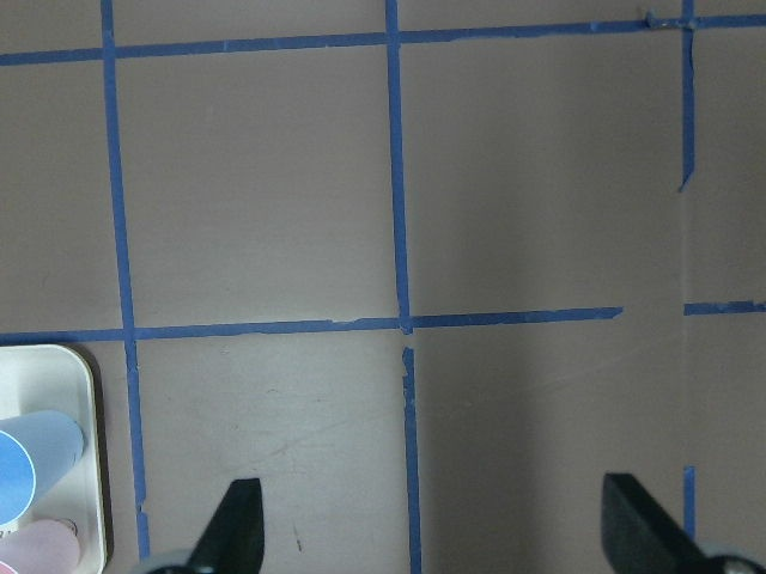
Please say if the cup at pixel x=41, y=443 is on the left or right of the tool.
left
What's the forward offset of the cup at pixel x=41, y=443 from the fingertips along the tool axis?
0.254 m
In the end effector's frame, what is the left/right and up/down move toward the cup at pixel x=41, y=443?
left by 0.280 m, down by 0.090 m
